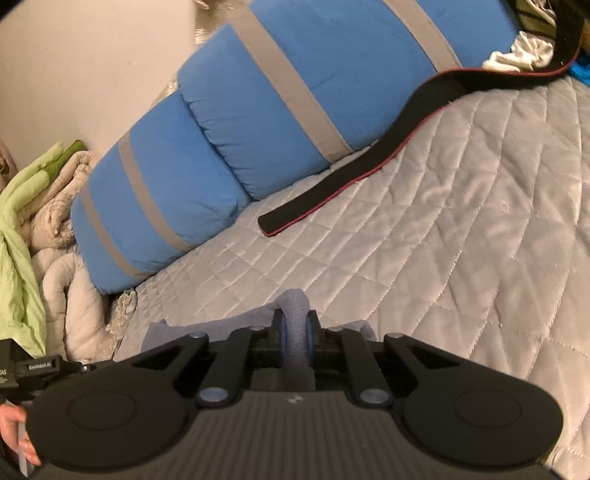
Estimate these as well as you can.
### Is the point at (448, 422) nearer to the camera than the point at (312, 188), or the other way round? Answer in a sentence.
Comparing the point at (312, 188) and the point at (448, 422), the smaller distance from the camera belongs to the point at (448, 422).

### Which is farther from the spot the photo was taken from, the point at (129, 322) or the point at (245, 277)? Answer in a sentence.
When the point at (129, 322) and the point at (245, 277) are compared by camera distance, the farther is the point at (129, 322).

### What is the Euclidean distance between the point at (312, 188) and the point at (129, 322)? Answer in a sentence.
distance from the point at (312, 188) to the point at (129, 322) is roughly 56.3cm

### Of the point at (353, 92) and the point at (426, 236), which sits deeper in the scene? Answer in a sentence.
Ranking the point at (353, 92) and the point at (426, 236) by depth, the farther comes out as the point at (353, 92).

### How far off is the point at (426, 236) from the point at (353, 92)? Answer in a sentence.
distance from the point at (353, 92) to the point at (426, 236) is roughly 24.6cm

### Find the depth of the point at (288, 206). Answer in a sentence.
The estimated depth of the point at (288, 206) from the camera is 41.0cm.

